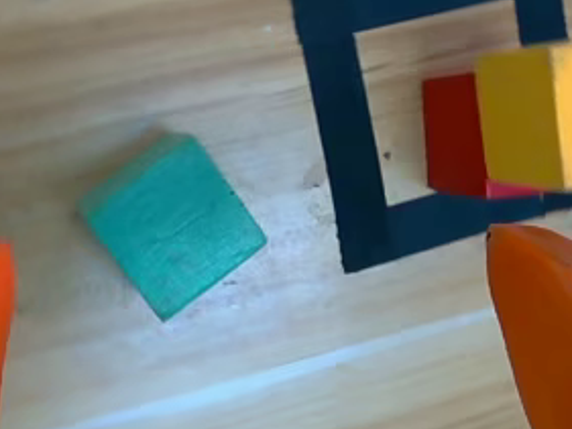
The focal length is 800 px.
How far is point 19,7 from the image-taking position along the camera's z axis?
24.9 centimetres

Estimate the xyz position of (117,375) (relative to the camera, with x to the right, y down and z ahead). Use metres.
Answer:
(-0.058, 0.055, 0.271)

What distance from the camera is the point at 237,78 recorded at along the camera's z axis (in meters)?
0.272

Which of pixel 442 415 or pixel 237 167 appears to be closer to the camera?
pixel 237 167

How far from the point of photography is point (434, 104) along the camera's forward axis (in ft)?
0.935

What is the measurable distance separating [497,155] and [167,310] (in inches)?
4.33

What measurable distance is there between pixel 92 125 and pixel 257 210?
0.064 m

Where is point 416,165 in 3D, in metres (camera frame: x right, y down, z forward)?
(0.046, -0.018, 0.295)

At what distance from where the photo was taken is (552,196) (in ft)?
1.024

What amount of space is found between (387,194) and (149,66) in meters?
0.096

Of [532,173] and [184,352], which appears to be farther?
[184,352]

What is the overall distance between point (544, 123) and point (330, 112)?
0.265 feet

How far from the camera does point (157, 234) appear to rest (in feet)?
0.751

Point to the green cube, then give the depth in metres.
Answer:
(176, 226), 0.230 metres

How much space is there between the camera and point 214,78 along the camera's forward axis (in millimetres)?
270

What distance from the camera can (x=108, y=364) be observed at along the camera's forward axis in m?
0.270

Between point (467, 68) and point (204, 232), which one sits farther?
point (467, 68)

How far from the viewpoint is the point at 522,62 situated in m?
0.229
